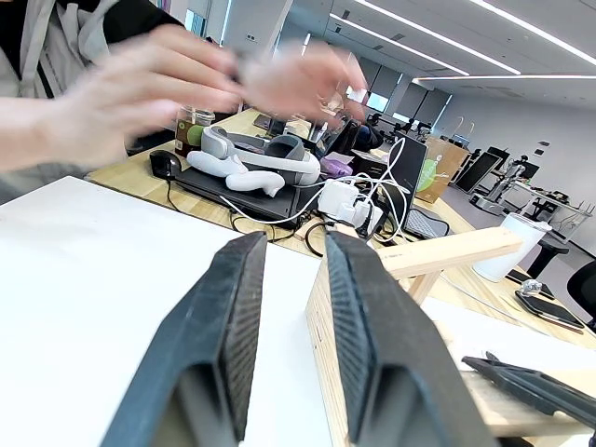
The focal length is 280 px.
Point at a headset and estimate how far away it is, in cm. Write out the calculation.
Location: (291, 151)
Edges: (206, 128), (319, 170)
Span in pixels = sqrt((319 - 206)**2 + (170 - 128)**2) = 121 px
Real span ~ 29.8 cm
Depth = focal length * real span / span in pixels = 280 * 29.8 / 121 = 69.0 cm
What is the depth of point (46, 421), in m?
0.206
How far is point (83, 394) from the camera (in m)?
0.230
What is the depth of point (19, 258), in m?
0.316
